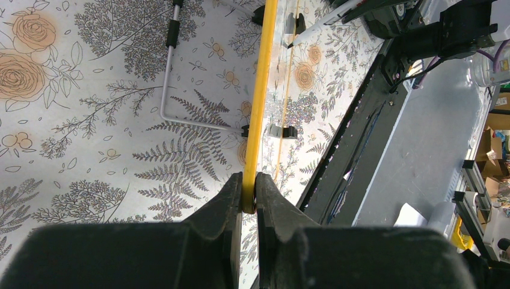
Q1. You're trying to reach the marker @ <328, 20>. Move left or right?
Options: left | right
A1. right

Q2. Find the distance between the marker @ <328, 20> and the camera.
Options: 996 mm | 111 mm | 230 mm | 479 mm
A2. 230 mm

